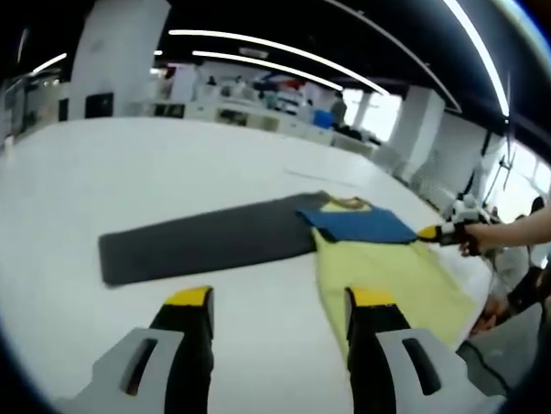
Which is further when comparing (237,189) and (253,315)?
(237,189)

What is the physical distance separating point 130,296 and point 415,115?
4.726 m

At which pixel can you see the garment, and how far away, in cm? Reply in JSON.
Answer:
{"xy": [380, 266], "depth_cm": 28.4}

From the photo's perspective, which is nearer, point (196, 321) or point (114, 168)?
point (196, 321)

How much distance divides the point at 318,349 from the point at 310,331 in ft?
0.076

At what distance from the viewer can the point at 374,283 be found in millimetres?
248

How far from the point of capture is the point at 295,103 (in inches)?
200.49

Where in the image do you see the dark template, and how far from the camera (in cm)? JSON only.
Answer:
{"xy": [206, 244], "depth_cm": 24.4}

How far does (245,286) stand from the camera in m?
0.209

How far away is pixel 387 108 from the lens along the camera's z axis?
413.9cm

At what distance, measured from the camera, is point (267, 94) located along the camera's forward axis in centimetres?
499.4

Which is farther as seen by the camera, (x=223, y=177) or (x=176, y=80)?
(x=176, y=80)

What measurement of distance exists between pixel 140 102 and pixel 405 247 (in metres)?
2.678

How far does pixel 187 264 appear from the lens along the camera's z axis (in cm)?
20.7

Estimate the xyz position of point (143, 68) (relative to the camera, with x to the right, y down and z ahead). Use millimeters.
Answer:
(-1906, -1984, 1755)

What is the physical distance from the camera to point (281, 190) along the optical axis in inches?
17.47

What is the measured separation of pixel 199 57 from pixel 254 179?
596.8 cm

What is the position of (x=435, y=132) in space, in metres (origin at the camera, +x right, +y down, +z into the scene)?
(3.532, -1.656, 2.987)

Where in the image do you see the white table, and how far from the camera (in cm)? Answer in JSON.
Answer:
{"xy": [161, 174], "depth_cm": 36.9}

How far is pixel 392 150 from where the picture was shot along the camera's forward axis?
2.344 m
